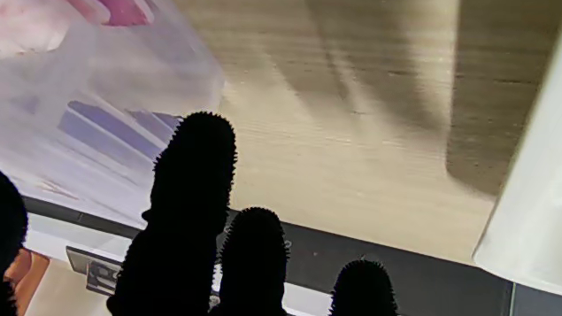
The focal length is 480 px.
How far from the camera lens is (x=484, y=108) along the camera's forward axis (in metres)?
0.209

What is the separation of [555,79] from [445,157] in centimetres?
17.5

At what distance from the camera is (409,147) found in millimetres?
265

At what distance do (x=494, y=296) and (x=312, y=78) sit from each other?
1.279 ft

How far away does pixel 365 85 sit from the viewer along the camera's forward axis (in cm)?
21.4

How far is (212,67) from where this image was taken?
0.704 ft

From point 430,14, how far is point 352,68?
0.045m

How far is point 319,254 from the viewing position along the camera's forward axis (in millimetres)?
557

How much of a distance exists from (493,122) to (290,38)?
3.58 inches

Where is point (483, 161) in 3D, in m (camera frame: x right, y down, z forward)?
(0.096, 0.002, 0.259)

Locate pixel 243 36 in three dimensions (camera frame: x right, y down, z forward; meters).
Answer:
(-0.016, -0.049, 0.199)

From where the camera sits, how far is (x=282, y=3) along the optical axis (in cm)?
17.3

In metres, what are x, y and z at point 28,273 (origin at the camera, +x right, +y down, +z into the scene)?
(-0.365, 0.168, 0.642)

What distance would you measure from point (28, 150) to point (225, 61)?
0.122 metres

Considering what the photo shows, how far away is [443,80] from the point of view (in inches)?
7.76

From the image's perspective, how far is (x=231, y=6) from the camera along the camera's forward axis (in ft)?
0.593

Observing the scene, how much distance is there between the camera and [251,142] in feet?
1.067

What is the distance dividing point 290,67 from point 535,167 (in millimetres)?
111
